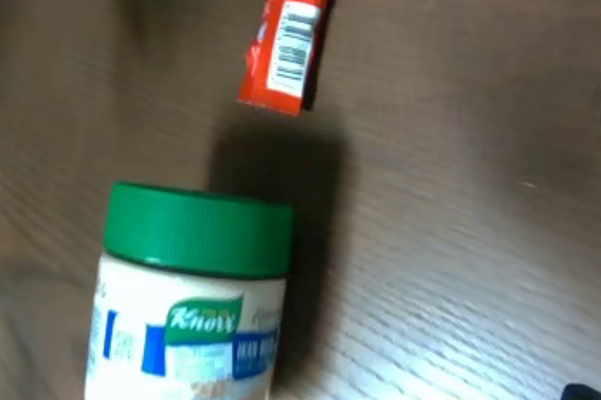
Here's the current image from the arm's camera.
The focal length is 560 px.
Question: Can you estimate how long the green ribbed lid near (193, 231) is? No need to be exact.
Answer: 6 cm

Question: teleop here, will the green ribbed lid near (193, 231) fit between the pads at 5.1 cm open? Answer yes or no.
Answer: yes

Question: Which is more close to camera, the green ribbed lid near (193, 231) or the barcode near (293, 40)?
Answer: the green ribbed lid

